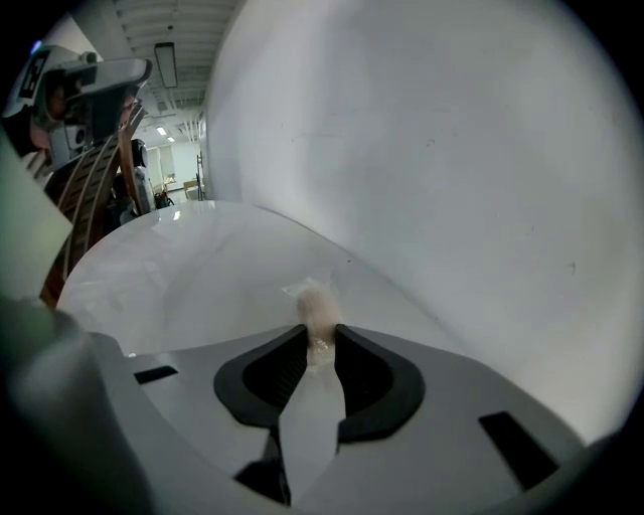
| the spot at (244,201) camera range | 678 millimeters. |
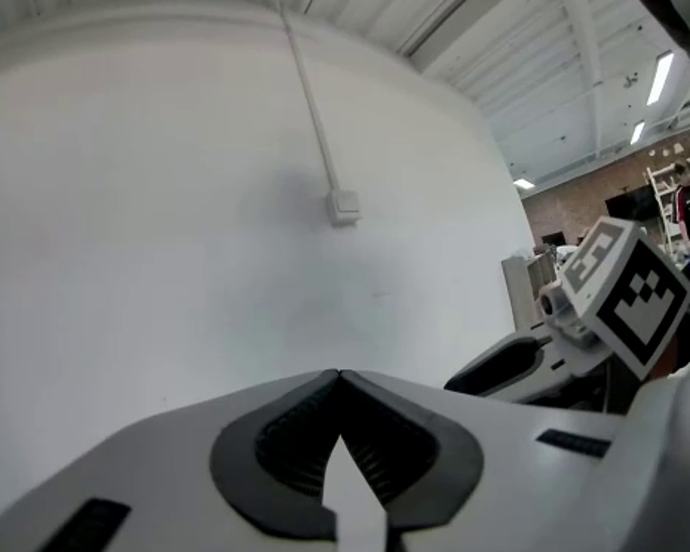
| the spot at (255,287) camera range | 482 millimeters. |
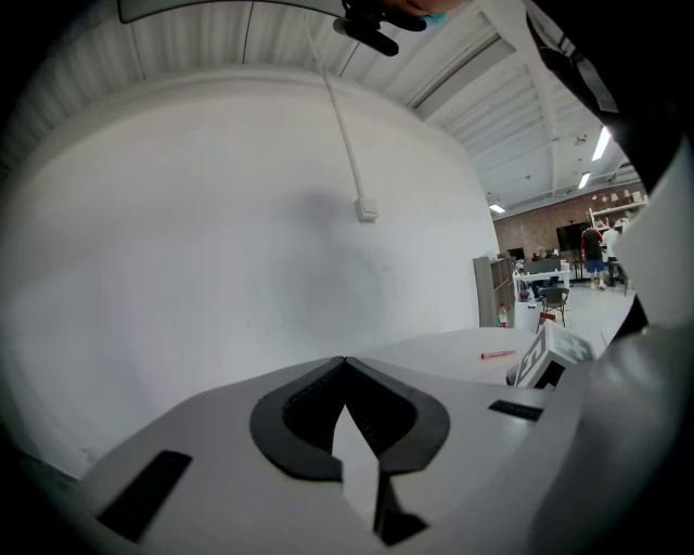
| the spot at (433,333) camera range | 817 millimeters. |
